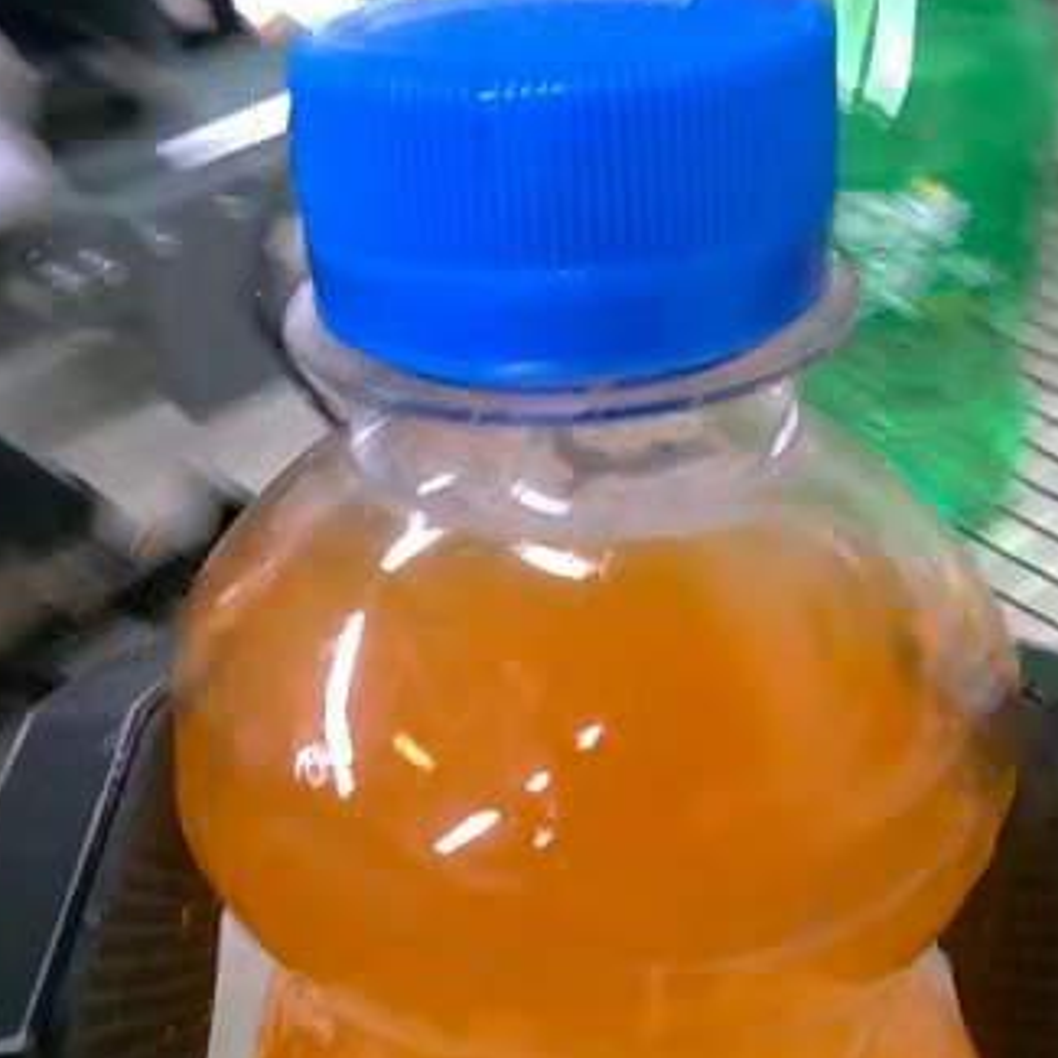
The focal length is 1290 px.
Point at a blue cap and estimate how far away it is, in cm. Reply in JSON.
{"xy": [561, 157], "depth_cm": 5.7}
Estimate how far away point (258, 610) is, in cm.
7.7
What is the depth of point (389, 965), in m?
0.07
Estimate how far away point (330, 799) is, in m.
0.07
